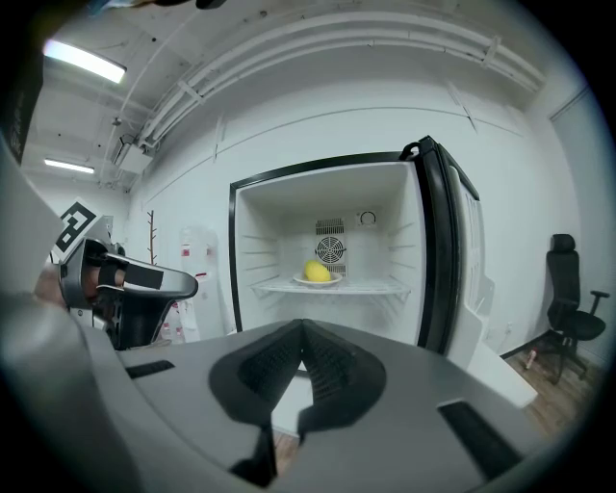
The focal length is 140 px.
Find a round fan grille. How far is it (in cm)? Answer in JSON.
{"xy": [330, 248], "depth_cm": 44.4}
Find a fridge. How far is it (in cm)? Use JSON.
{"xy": [395, 221], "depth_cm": 31.8}
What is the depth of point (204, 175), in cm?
133.7
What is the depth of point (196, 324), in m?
0.985
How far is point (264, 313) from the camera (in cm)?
38.7
